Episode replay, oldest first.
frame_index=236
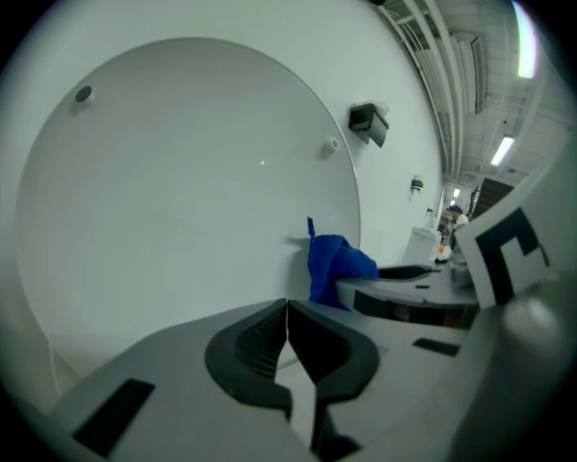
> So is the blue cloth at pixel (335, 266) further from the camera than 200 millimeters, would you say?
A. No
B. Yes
A
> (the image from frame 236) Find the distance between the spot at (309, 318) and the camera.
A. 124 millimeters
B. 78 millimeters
B
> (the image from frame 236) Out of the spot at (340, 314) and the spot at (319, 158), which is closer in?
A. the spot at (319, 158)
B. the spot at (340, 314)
B
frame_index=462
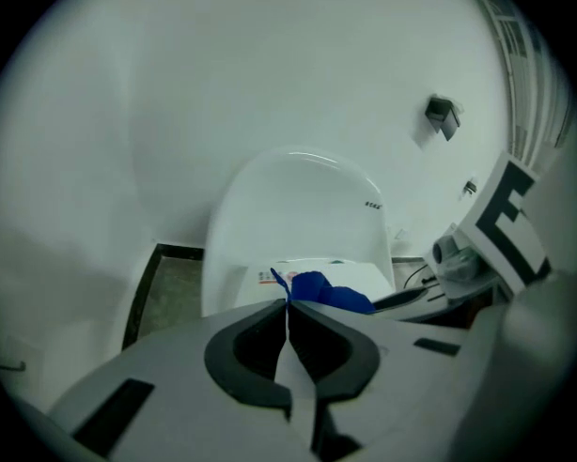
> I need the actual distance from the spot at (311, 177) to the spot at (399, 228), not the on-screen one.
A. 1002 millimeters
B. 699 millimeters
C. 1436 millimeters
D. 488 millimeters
A
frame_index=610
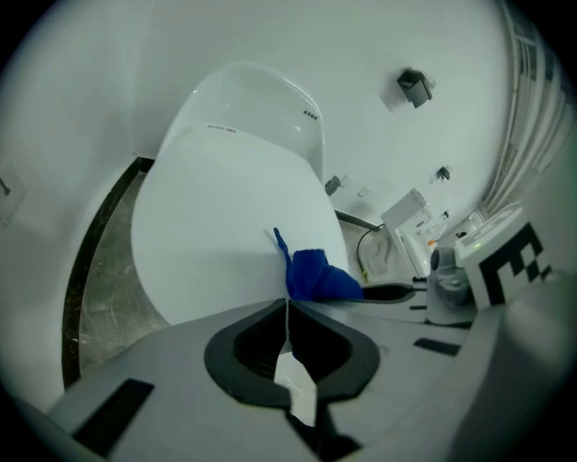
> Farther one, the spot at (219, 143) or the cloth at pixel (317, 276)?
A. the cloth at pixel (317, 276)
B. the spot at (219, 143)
B
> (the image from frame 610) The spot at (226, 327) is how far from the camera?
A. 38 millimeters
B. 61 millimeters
B
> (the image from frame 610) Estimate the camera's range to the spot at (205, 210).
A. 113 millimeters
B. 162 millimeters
B
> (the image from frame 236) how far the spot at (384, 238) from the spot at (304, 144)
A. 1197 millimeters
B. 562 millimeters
A
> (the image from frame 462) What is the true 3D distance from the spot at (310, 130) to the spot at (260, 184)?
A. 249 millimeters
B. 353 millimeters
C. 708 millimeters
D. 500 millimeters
B
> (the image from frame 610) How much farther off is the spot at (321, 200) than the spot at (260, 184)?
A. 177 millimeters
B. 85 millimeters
B
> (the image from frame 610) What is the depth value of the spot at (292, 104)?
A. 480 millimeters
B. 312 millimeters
B
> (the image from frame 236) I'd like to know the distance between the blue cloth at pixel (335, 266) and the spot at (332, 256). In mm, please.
10 millimeters
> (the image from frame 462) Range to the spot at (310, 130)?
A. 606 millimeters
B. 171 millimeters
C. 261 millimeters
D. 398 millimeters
D
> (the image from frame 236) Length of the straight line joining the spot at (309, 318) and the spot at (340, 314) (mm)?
20 millimeters
